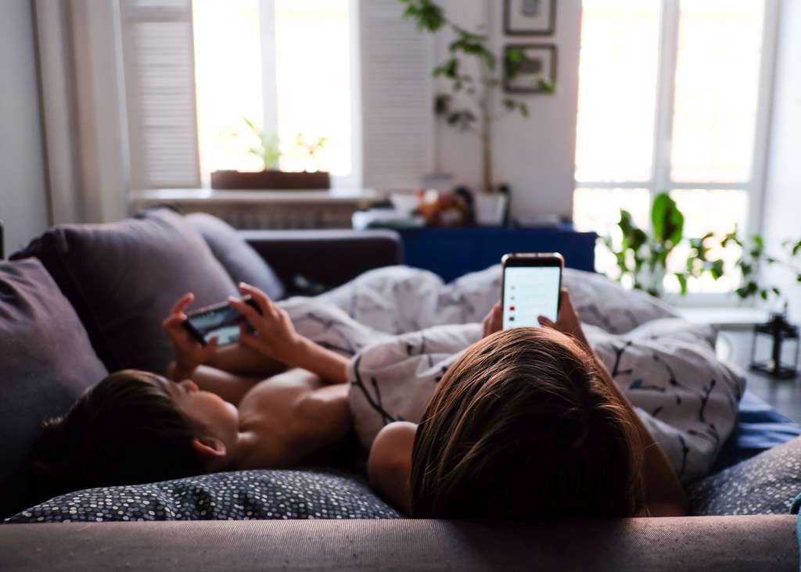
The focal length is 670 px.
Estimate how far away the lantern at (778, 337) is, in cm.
305.1
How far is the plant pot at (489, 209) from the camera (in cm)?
314.6
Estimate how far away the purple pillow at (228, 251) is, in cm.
209.0
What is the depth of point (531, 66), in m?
3.493
